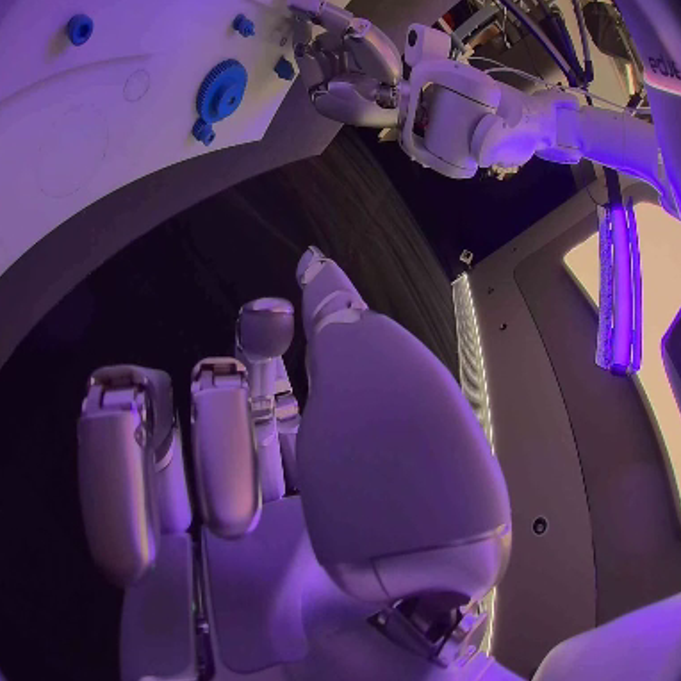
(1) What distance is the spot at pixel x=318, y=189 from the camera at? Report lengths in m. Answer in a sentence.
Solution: From the viewpoint of this photo, the spot at pixel x=318, y=189 is 1.13 m away.
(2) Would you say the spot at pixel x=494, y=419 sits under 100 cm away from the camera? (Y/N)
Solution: N
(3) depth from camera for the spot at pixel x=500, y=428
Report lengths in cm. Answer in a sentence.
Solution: Measured from the camera, the spot at pixel x=500, y=428 is 141 cm away.
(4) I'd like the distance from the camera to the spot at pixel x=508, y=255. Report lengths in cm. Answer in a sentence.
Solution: The camera is separated from the spot at pixel x=508, y=255 by 237 cm.
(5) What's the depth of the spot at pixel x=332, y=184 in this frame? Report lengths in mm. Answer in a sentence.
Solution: Seen from the camera, the spot at pixel x=332, y=184 lies at a depth of 1298 mm.
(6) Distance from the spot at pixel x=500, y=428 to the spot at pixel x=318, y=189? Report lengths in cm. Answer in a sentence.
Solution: The actual distance between the spot at pixel x=318, y=189 and the spot at pixel x=500, y=428 is close to 164 cm.
